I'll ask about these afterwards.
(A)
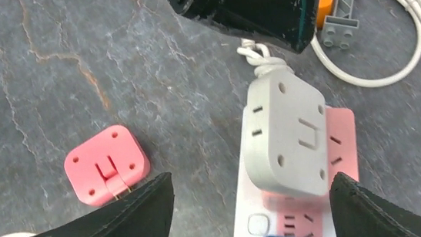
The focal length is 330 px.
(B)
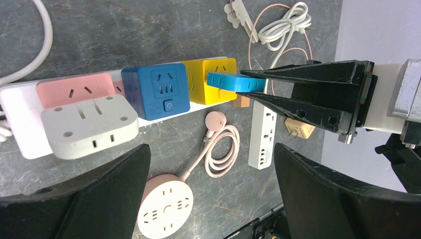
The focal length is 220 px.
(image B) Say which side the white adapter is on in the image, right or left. left
